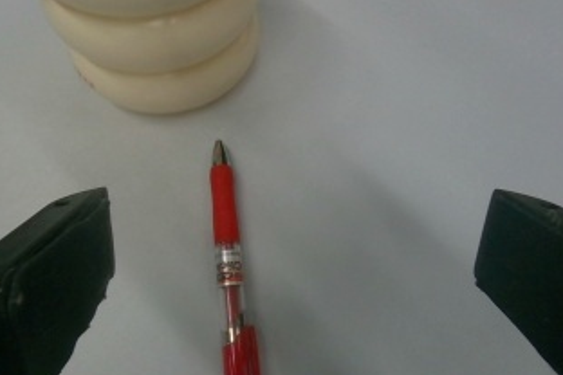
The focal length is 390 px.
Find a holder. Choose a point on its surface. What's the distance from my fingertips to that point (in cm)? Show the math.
Where the fingertips would meet: pixel (284, 206), depth ~ 11.2 cm
Holder: pixel (150, 29), depth ~ 15.7 cm
Ahead = object depth - fingertip depth = 15.7 - 11.2 = 4.5 cm
Right of the fingertips ~ -5.0 cm
Down from the fingertips ~ -6.8 cm
Total distance = sqrt(ahead**2 + right**2 + down**2) = sqrt(4.5**2 + (-5.0)**2 + (-6.8)**2) = 9.6 cm
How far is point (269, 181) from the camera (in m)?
0.199
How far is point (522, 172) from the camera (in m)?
0.203
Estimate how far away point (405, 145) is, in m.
0.209
